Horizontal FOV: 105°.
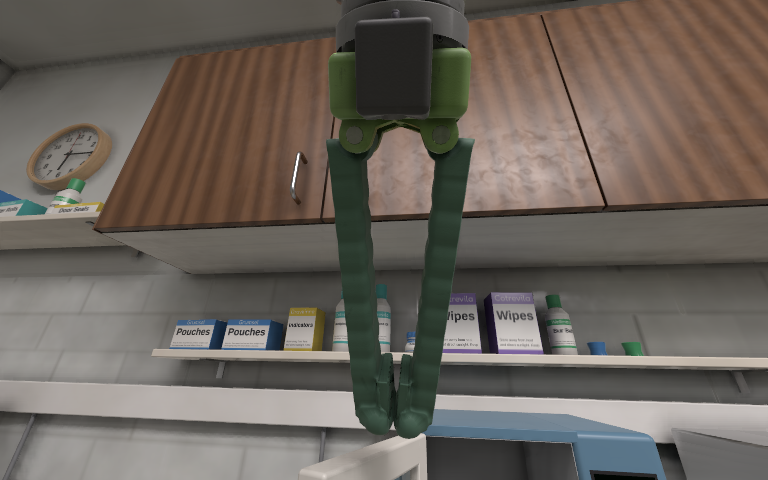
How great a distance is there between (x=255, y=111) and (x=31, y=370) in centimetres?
95.7

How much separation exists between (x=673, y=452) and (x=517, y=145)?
674mm

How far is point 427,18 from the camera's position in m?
0.115

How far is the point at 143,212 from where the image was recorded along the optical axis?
2.054 feet

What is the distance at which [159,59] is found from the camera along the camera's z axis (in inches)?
56.23

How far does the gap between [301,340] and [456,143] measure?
0.639 metres

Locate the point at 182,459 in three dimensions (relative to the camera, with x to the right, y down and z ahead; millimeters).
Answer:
(-465, 507, 684)

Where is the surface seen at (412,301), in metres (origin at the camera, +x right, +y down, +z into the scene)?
(0.074, 0.160, 0.770)

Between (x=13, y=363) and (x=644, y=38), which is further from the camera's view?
(x=13, y=363)

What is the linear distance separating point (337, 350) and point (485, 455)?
1.125 feet

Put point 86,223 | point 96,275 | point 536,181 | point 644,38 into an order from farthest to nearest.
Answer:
point 96,275 > point 86,223 > point 644,38 > point 536,181

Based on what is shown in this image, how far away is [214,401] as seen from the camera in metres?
0.694

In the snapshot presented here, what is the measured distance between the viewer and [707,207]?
1.630 feet

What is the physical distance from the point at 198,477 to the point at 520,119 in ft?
3.426

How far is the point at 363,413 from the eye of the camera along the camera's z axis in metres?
0.205

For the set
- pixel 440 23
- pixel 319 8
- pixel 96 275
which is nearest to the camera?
pixel 440 23

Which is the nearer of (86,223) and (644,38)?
(644,38)

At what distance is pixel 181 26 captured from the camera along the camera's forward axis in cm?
134.0

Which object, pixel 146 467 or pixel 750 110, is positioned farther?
pixel 146 467

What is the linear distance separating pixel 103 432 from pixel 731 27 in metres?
1.714

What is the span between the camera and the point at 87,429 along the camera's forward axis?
739mm

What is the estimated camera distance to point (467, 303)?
666mm

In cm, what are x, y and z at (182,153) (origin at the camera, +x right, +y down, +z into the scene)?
(-46.7, -20.1, 68.7)
